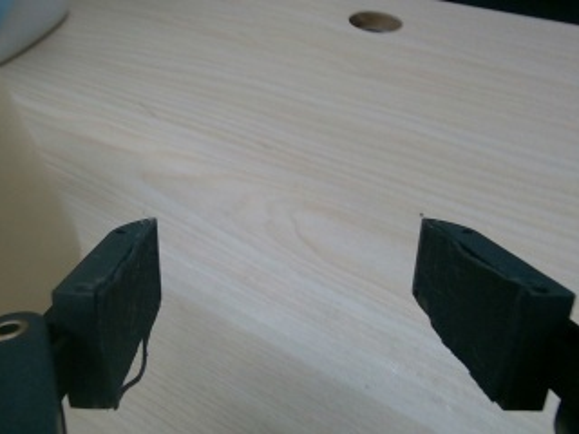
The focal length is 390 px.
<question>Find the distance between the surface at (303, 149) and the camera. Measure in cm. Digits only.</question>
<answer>24.3</answer>
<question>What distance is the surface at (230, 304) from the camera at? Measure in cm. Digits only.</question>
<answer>17.0</answer>
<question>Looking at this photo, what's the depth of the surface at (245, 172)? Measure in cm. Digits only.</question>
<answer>22.5</answer>
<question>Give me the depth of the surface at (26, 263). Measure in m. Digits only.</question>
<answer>0.151</answer>
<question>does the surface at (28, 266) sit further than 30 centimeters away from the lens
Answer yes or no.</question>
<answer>No</answer>
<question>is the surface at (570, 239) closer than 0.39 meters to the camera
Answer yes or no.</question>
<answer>Yes</answer>
